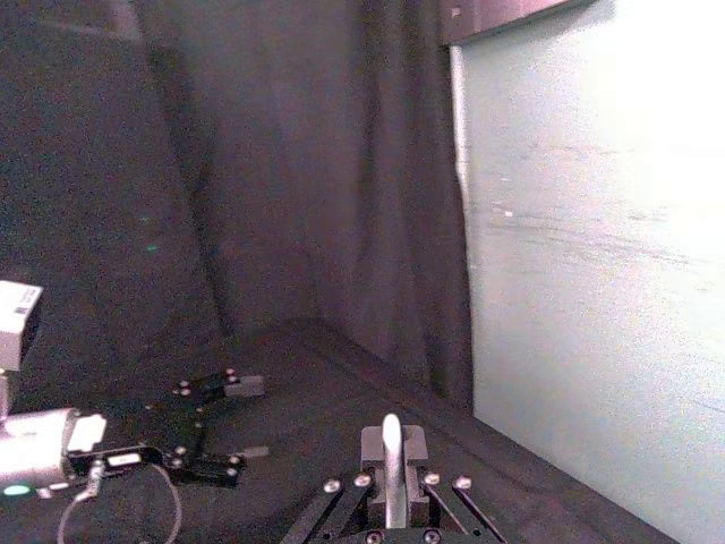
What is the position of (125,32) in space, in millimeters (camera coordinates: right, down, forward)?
(-344, -349, 642)

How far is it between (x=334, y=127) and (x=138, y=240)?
1.239 feet

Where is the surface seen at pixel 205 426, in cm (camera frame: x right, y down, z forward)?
(-13.3, 13.1, 37.7)

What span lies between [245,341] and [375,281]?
0.269 metres

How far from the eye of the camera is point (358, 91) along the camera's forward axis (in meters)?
0.768

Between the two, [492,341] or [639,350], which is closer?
[639,350]

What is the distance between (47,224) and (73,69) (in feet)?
0.744

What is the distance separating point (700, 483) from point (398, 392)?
439 millimetres

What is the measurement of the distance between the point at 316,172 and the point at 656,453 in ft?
2.282

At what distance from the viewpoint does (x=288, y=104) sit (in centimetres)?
74.9

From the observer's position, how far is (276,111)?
74.8cm

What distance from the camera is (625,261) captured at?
62.2 centimetres

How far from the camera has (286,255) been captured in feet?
2.722

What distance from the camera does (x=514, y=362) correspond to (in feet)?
2.754

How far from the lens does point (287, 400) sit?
1.976ft

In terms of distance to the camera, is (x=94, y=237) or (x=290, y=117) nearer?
(x=94, y=237)

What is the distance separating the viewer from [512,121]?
28.32 inches

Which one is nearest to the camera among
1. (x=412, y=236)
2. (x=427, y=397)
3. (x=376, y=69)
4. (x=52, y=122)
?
(x=427, y=397)

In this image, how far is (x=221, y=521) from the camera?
0.414m

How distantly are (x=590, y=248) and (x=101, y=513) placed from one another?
27.24 inches

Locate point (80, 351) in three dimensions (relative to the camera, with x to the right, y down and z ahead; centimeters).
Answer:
(-45.7, 12.9, 71.9)

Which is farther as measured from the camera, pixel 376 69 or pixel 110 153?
pixel 376 69

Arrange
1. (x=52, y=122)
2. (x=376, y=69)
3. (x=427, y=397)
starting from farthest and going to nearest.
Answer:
(x=376, y=69) > (x=52, y=122) > (x=427, y=397)
